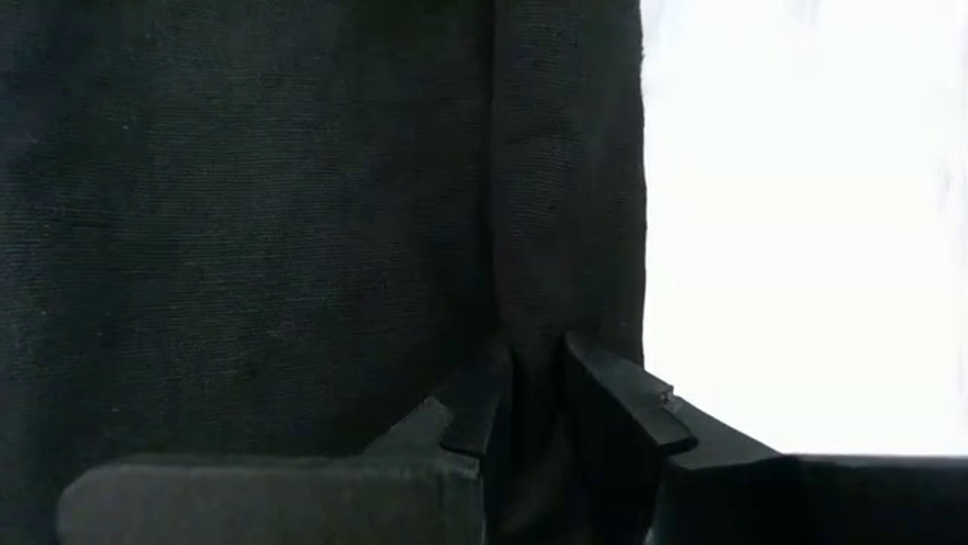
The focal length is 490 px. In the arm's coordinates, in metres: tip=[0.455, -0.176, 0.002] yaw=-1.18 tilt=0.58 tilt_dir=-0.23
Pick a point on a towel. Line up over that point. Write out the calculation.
Towel: at (530, 341)
Where the gripper would land: (533, 363)
Gap right in the image ≈ -0.004 m
Gap up in the image ≈ 0.005 m
Image right, in the arm's axes = (cos(yaw), sin(yaw)) = (cos(-1.18), sin(-1.18)) = (0.381, -0.925)
Image up, in the arm's axes = (-sin(yaw), cos(yaw)) = (0.925, 0.381)
Move = gap right * image right + gap up * image up = -0.004 * (0.381, -0.925) + 0.005 * (0.925, 0.381) = (0.003, 0.006) m
New position = tip + move = (0.455, -0.176) + (0.003, 0.006) = (0.458, -0.170) m
Distance to move = sqrt(0.003^2 + 0.006^2) = 0.007 m
Lined up before the move (within 0.02 m)? 0.007 < 0.02, so yes
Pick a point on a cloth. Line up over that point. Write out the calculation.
Cloth: at (533, 379)
Where the gripper would land: (533, 363)
Gap right in the image ≈ -0.004 m
Gap up in the image ≈ -0.003 m
Image right, in the arm's axes = (cos(yaw), sin(yaw)) = (cos(-1.18), sin(-1.18)) = (0.381, -0.925)
Image up, in the arm's axes = (-sin(yaw), cos(yaw)) = (0.925, 0.381)
Move = gap right * image right + gap up * image up = -0.004 * (0.381, -0.925) + (-0.003) * (0.925, 0.381) = (-0.004, 0.003) m
New position = tip + move = (0.455, -0.176) + (-0.004, 0.003) = (0.451, -0.173) m
Distance to move = sqrt((-0.004)^2 + 0.003^2) = 0.005 m
Lined up before the move (within 0.02 m)? 0.005 < 0.02, so yes
